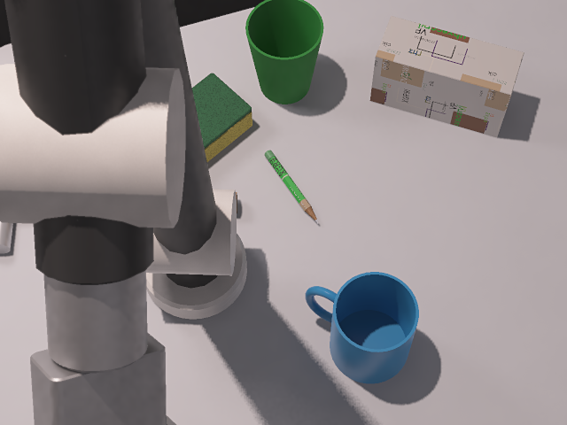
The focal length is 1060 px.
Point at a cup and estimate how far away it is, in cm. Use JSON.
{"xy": [284, 39], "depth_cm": 130.5}
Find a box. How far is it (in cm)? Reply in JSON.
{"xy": [445, 75], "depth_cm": 121.9}
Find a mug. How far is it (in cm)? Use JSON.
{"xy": [368, 324], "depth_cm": 118.0}
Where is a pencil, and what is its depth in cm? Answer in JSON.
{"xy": [290, 184], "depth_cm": 125.4}
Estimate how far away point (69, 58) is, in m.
0.53
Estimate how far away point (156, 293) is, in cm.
116.6
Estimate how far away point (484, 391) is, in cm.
114.9
